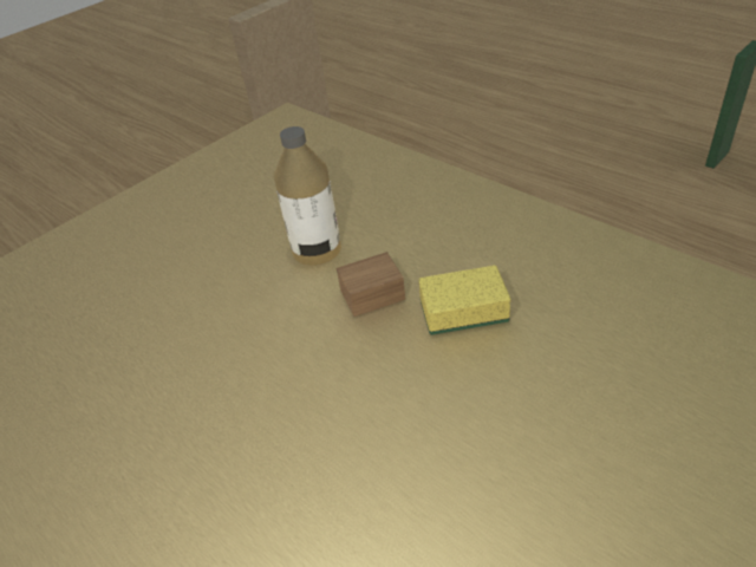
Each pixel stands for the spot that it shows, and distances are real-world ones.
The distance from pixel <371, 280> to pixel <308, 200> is 12.8 cm.
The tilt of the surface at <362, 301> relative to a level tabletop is 90 deg.
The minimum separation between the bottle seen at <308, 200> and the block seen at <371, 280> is 6.1 cm.
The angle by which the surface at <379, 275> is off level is 0 deg.
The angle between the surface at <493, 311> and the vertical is 0 deg.
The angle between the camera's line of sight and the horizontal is 42 deg.
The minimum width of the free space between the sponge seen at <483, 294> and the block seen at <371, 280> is 1.8 cm.
